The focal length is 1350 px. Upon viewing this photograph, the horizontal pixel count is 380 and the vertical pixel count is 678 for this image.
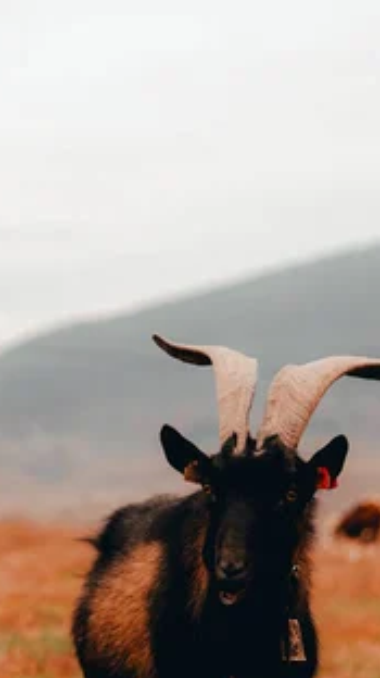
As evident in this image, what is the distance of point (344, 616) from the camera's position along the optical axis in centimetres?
1748

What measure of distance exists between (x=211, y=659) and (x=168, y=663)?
0.92 ft

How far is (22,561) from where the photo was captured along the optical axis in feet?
82.1

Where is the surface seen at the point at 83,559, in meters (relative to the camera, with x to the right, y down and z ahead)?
(-1.98, 4.10, 24.85)

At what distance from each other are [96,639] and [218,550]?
1.81m

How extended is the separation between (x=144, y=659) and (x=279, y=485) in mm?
1266

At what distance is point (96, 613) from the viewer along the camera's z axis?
6256 millimetres

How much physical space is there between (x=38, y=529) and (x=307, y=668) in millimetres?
37853

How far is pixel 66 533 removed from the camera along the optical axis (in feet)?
136

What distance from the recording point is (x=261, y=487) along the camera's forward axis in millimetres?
4719

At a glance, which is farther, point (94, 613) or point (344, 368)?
point (94, 613)

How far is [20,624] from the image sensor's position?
577 inches

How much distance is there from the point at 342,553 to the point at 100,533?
24.3m

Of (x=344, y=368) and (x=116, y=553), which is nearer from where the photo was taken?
(x=344, y=368)

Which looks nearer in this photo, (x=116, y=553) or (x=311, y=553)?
(x=311, y=553)

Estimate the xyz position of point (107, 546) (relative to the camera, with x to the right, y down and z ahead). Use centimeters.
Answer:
(-41, 103, 667)

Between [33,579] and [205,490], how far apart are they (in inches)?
646

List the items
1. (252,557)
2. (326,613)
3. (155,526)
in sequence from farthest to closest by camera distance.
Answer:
1. (326,613)
2. (155,526)
3. (252,557)

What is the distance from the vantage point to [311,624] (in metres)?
5.31

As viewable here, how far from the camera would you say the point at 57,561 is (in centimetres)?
2489

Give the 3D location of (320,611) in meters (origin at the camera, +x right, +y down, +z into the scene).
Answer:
(1.73, 3.62, 17.82)

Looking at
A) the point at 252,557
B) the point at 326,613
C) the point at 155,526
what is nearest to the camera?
the point at 252,557

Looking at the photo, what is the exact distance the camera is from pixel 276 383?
5.05 m
